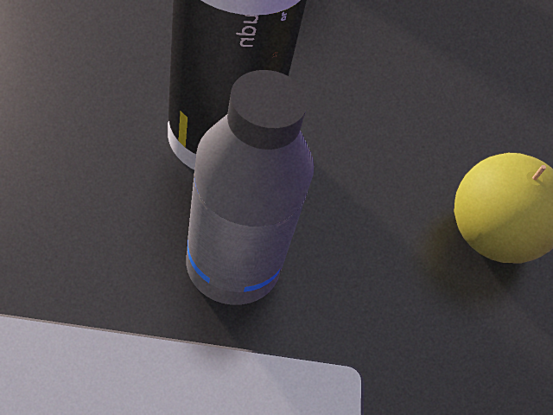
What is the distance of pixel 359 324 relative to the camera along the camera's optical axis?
14.46 inches

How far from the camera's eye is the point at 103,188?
389 millimetres

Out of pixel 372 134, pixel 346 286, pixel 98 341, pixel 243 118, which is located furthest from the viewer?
pixel 372 134

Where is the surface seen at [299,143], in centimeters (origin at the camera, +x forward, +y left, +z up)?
(28.6, -0.9, 2.6)

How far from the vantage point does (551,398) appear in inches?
14.22

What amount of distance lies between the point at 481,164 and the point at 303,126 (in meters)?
0.113

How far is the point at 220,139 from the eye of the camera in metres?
0.283

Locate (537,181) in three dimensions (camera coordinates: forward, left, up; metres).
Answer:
(0.366, -0.137, 0.013)

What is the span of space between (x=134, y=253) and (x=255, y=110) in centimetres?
13.9

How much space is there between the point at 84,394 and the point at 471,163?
0.271 meters

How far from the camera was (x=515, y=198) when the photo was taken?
0.362m

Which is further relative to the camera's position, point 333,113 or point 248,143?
point 333,113

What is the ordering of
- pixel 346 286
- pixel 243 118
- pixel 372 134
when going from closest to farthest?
pixel 243 118 < pixel 346 286 < pixel 372 134

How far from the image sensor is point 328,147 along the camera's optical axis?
431 millimetres

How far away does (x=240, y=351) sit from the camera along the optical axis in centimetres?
33.6

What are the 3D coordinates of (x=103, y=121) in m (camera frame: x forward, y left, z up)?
(0.415, 0.103, 0.051)

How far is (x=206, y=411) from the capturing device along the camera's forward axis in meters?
0.318

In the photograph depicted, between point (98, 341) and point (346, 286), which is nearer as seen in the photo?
point (98, 341)

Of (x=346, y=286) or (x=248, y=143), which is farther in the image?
(x=346, y=286)

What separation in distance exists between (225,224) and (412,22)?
28.1 cm

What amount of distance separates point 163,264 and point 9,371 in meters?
0.093

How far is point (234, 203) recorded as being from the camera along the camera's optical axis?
0.287 metres

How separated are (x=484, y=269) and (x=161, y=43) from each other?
0.249 m
